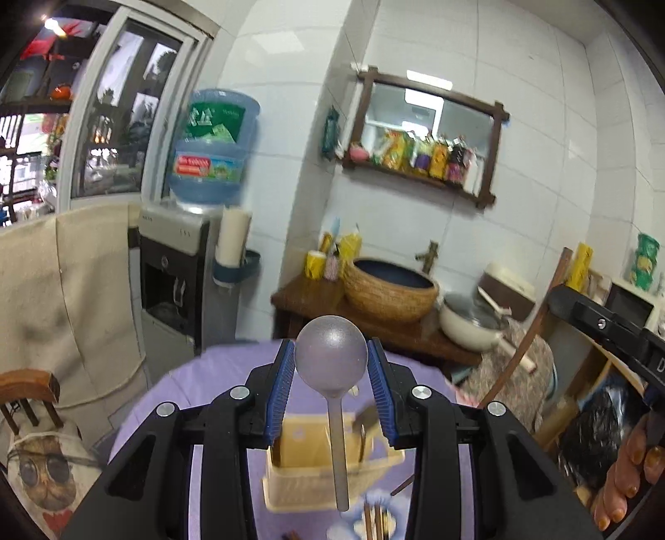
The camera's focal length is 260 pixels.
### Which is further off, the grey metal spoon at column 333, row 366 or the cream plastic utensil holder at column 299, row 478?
The cream plastic utensil holder.

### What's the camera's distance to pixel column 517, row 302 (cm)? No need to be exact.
87 cm.

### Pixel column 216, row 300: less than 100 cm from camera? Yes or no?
Yes.

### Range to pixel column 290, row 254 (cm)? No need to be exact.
97 cm.

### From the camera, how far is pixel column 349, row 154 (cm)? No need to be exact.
104 cm.

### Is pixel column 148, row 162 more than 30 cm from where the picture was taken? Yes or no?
Yes.

